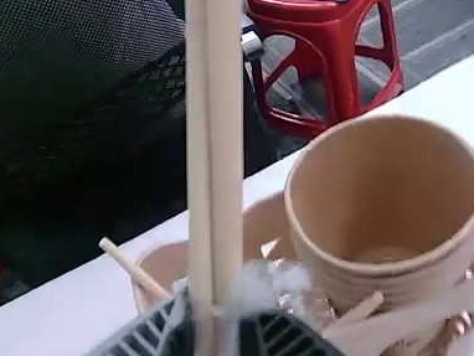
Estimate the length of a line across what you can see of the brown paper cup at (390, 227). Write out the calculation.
Actual size ≈ 7.9 cm
Endpoints: (374, 116), (402, 302)
Size in the image = √((402 - 374)² + (302 - 116)²) = 188 px
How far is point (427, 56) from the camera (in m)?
1.50
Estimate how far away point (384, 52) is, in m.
1.34
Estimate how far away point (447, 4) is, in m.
1.61
